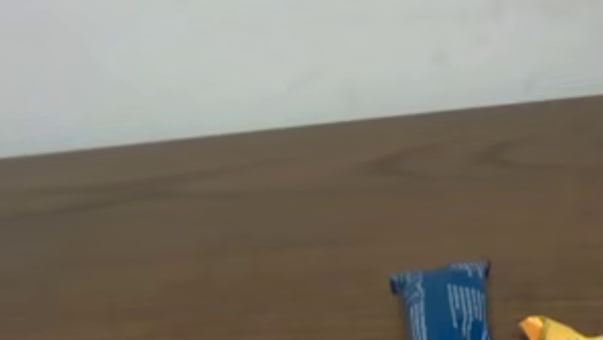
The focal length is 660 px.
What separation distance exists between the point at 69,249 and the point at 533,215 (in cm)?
33.1

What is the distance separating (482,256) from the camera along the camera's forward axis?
0.394m

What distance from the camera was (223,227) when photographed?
489 millimetres

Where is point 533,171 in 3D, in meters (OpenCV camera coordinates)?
(0.173, 0.000, 0.471)

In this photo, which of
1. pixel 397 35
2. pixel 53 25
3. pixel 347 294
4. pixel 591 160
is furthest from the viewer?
pixel 53 25

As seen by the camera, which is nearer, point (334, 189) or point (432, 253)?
point (432, 253)

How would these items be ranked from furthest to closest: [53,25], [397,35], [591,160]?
[53,25]
[397,35]
[591,160]

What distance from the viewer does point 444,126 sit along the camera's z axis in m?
0.569

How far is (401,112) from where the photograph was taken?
24.36 inches

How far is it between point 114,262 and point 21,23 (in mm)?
280

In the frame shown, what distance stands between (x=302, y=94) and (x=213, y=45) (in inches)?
3.50

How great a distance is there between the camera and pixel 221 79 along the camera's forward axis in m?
0.635

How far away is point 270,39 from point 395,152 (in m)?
0.159

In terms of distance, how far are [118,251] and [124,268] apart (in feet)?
0.081

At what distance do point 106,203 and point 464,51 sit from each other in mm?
329

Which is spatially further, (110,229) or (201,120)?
(201,120)

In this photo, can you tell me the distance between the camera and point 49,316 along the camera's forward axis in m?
0.435

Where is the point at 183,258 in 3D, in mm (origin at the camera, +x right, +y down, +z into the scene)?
(-78, 60, 464)

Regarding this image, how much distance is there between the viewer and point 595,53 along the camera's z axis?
22.05 inches

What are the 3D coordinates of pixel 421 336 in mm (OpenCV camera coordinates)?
(56, 78, 300)

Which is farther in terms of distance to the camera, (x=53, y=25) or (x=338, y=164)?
(x=53, y=25)

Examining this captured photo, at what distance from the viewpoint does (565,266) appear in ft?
1.208

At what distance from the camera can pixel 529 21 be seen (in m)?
0.558
